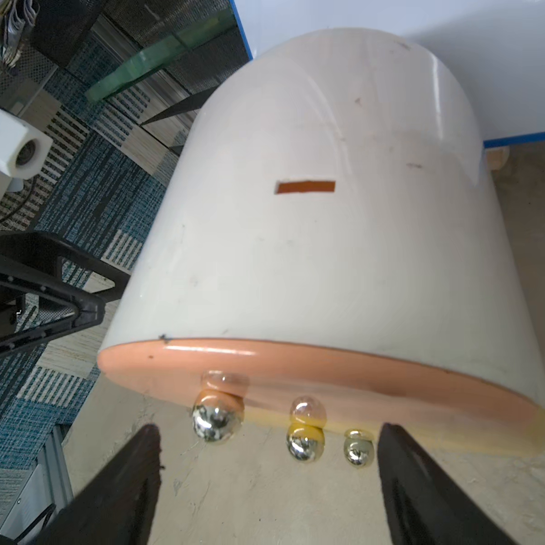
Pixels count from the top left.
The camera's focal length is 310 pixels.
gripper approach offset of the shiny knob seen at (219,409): 2.8cm
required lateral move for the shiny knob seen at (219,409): Left
